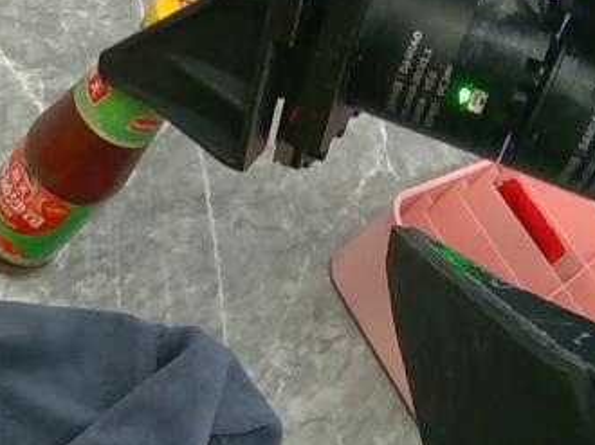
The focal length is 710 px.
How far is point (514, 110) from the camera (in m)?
0.211
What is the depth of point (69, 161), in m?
0.318
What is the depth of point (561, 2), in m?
0.211
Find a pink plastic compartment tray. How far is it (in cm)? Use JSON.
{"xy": [594, 276], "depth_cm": 60.8}
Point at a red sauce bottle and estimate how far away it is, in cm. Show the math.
Pixel: (80, 150)
Edges: (17, 146), (96, 209)
Size in the image = √((96 - 17)² + (209 - 146)²) = 101 px
Real size ≈ 4.8 cm
Distance from the camera = focal length · real size / size in the image = 710 · 4.8 / 101 = 33.7 cm
